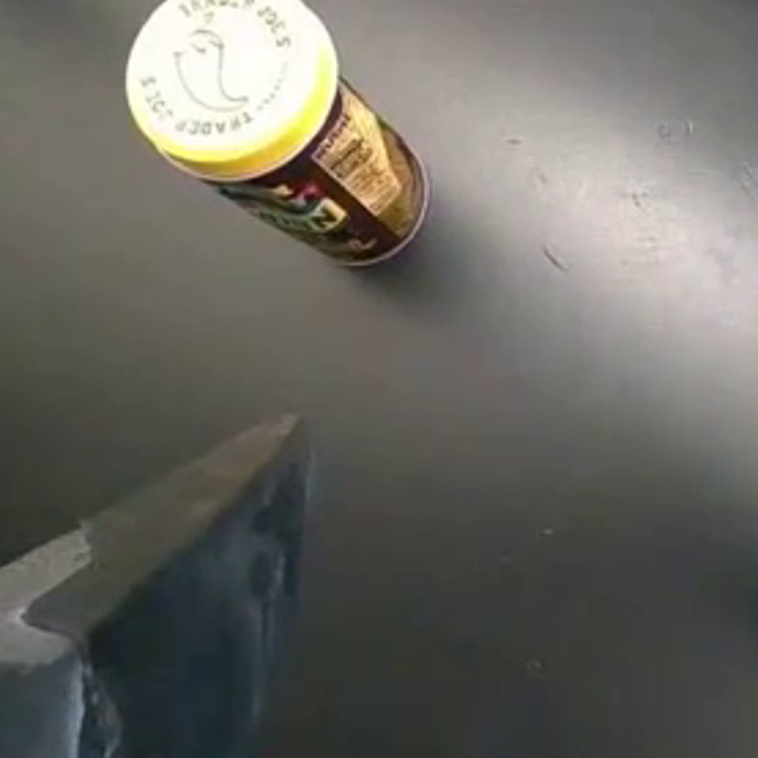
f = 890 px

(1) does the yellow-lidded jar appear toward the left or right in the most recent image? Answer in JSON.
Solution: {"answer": "left"}
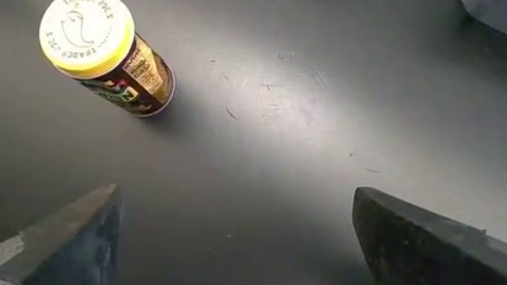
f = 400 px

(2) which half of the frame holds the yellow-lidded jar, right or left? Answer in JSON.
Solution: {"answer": "left"}
